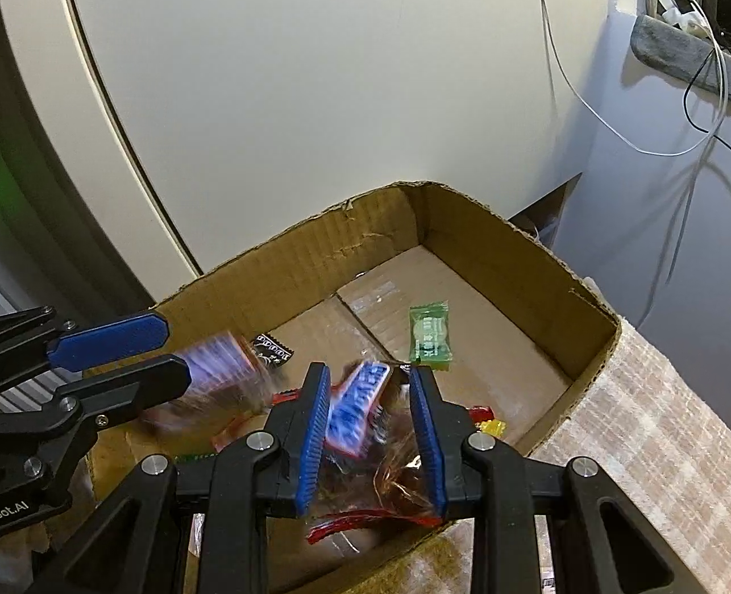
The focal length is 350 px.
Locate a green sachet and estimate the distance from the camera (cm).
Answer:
(428, 334), 20.6 cm

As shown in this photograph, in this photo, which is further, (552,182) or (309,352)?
(552,182)

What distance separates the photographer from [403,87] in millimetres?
244

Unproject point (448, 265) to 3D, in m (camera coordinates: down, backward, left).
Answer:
(-0.022, -0.247, -0.060)

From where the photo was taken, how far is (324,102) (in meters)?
0.219

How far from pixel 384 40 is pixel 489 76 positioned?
134mm

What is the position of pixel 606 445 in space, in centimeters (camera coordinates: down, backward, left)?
(8.7, -15.3, -13.8)

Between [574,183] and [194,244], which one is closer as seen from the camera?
[194,244]

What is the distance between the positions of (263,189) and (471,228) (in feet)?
0.484

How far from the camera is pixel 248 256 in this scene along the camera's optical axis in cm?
19.8

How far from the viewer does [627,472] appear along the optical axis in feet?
0.456

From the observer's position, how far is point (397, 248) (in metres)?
0.255

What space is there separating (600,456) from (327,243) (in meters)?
0.214

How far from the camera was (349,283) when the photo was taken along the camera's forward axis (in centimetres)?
24.5

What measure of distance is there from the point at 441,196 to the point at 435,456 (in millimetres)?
180

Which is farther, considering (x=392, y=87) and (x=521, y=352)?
(x=392, y=87)

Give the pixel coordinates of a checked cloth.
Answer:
(665, 382)

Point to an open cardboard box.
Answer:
(506, 269)

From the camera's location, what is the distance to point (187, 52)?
0.476 ft

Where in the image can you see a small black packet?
(273, 354)

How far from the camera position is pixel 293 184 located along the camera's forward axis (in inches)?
9.84
